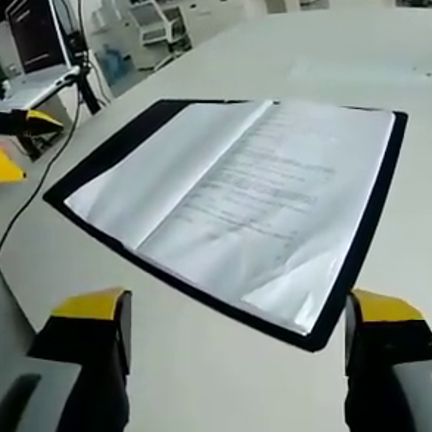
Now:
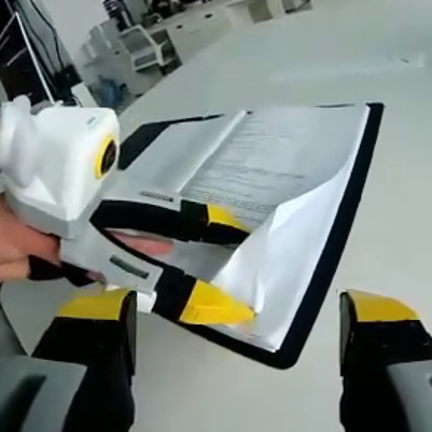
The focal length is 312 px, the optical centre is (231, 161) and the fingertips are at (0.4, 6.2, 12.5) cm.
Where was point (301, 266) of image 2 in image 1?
[331, 256]
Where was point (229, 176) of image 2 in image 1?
[259, 163]
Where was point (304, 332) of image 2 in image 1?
[332, 321]
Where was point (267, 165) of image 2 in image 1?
[297, 157]
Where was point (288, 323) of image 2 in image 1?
[316, 311]
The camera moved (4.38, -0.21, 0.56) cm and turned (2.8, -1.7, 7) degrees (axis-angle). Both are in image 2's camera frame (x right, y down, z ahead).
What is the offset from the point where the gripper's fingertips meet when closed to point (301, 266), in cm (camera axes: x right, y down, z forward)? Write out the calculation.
In image 1: (331, 256)
Lens distortion: too large to triangulate
Depth by eye: about 21.4 cm
Right of the camera: about 5.1 cm
Down from the camera: about 7.6 cm
From the fingertips = (right, down, depth) - fingertips = (5.1, 7.6, 21.4) - (0.4, 6.2, 12.5) = (4.7, 1.4, 8.9) cm
Would the fingertips close on that exact spot? no
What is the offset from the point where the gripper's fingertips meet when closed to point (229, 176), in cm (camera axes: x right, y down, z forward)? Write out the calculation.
In image 1: (259, 163)
Lens distortion: small
With the camera's turn undone = (259, 163) rotated by (-2.8, 1.7, -7) degrees = (269, 174)
Parallax in x = 269 - 229 = 40 px
Pixels from centre = 269 - 231 = 38 px
Depth = (focal length * move right - pixels from centre * move ahead) / parallax = (312 * 4.38 - 38 * 0.56) / 40 = (1366.56 - 21.28) / 40 = 1345.28 / 40 = 33.6 cm
Right of the camera = (x - centre x) * depth / focal length = (229 - 231) * 33.6 / 312 = -0.2 cm
Down from the camera = (y - centre y) * depth / focal length = (176 - 161) * 33.6 / 312 = 1.6 cm
From the fingertips = (right, down, depth) - fingertips = (-0.2, 1.6, 33.6) - (0.4, 6.2, 12.5) = (-0.6, -4.6, 21.1) cm
Would the fingertips close on that exact spot? no
